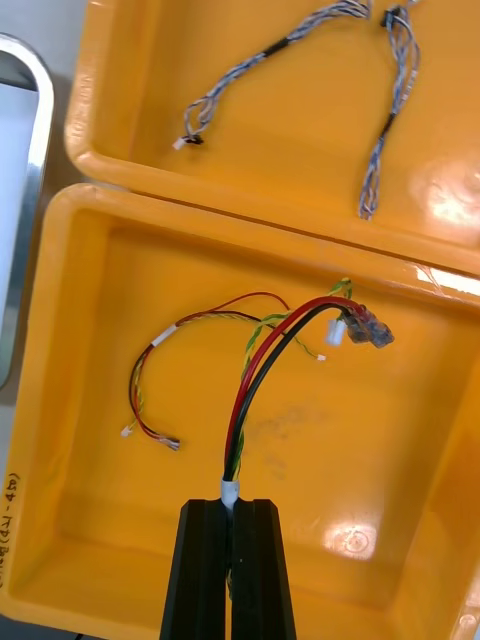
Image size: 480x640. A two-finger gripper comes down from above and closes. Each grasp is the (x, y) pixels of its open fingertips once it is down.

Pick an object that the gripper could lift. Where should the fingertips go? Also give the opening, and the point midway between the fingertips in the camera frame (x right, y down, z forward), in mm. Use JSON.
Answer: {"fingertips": [[146, 445], [165, 418]], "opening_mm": 28, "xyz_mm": [-61, 91, 320]}

